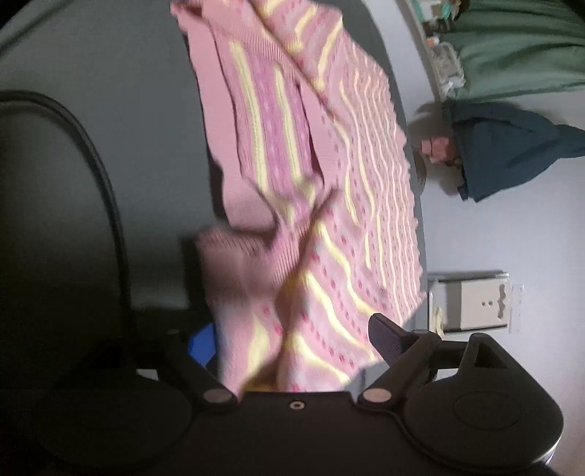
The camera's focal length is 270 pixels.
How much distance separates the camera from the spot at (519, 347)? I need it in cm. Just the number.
136.2

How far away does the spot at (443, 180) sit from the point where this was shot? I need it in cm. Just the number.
157.6

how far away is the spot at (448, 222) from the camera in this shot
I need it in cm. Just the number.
160.6

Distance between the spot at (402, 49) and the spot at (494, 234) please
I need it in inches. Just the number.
49.7

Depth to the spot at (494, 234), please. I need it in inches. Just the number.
56.5

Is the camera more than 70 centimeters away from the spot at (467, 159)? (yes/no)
Yes.

